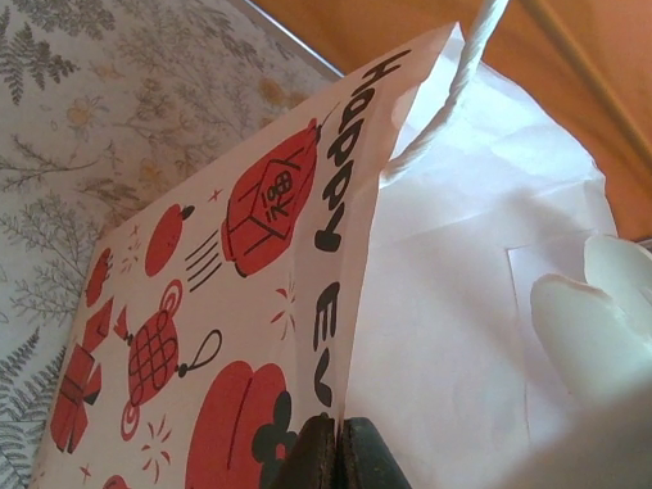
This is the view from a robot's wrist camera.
Operator: How far forward along the tool axis does the bag located at (218, 322) sit relative to the gripper's fingertips (centimeters)? Roughly is fine. Number only.
Robot: 7
Operator: If the jaws kept going straight ahead, would they pass within 2 cm of the bag located at (218, 322)? Answer yes or no.
Robot: No
